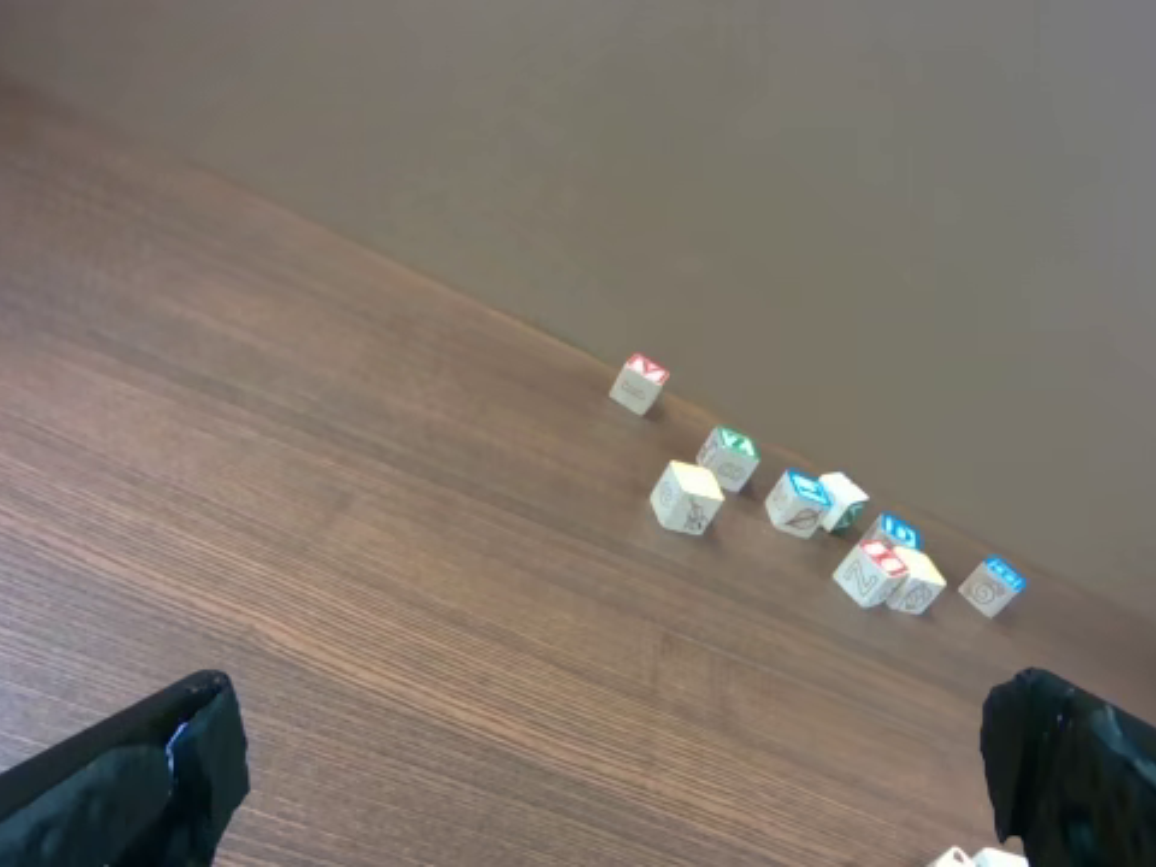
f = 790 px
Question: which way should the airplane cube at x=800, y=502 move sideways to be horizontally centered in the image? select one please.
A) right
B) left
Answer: B

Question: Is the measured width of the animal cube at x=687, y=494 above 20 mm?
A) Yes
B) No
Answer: A

